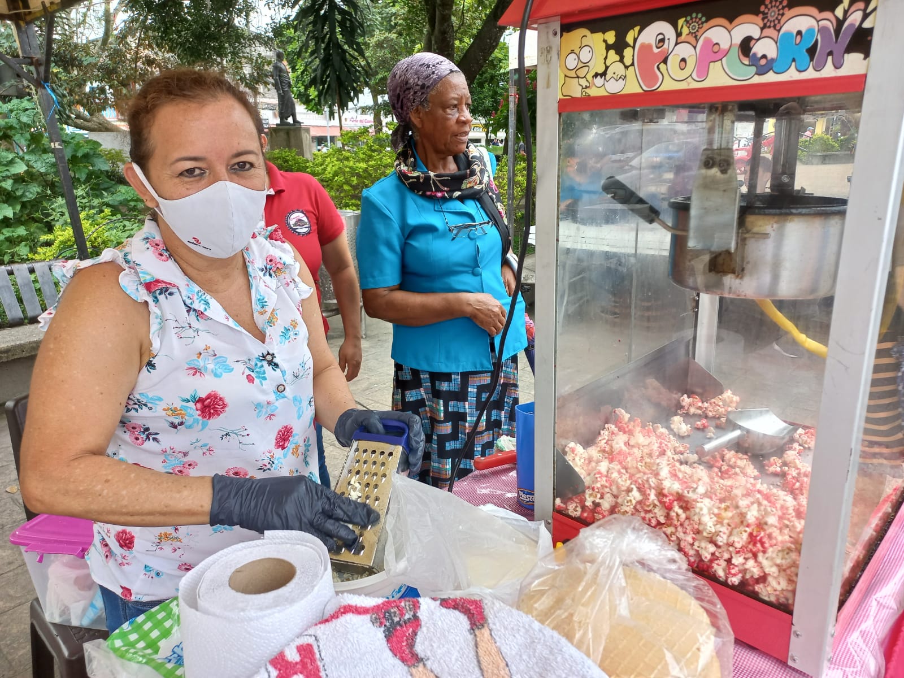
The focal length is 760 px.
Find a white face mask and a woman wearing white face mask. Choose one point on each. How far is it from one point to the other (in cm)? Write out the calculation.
White face mask: at (212, 216), depth ≈ 106.0 cm
Woman wearing white face mask: at (188, 364), depth ≈ 104.7 cm
Gap in the image plane ≈ 20.8 cm
Depth gap = 106.0 - 104.7 = 1.3 cm
Total distance = √(gap in the image plane² + depth gap²) = √(20.8² + 1.3²) = 20.8 cm
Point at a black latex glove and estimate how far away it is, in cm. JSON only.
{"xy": [288, 508], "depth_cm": 94.5}
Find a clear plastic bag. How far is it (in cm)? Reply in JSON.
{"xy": [459, 544], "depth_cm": 102.9}
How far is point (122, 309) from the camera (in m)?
0.987
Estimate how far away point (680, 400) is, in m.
1.218
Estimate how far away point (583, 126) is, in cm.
96.3
